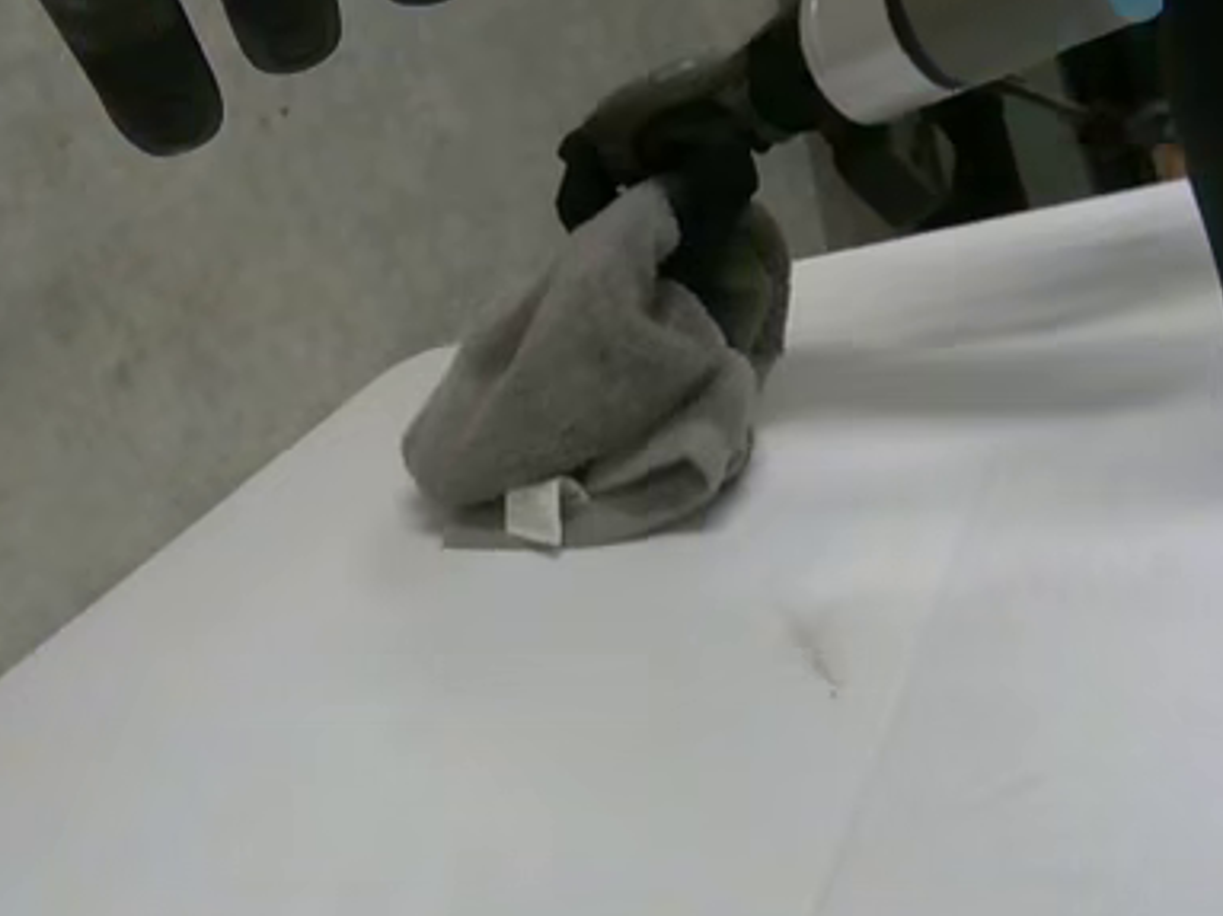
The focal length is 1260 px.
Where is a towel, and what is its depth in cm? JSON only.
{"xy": [589, 416], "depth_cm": 54.0}
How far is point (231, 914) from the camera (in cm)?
40.3
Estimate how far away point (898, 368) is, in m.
0.601
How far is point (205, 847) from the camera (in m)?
0.445
